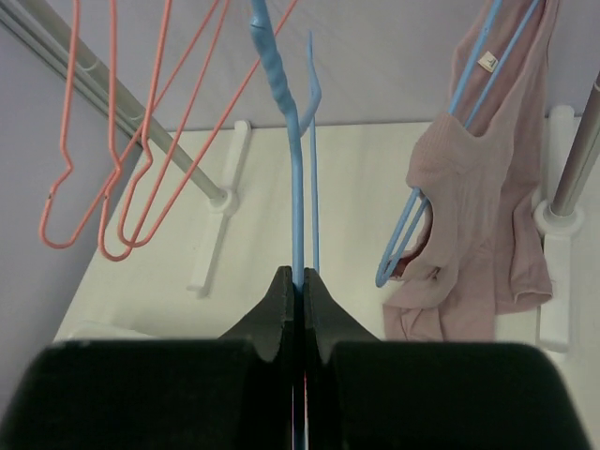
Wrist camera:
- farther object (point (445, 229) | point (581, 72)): point (581, 72)
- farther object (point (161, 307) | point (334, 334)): point (161, 307)
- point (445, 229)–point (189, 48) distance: 519 mm
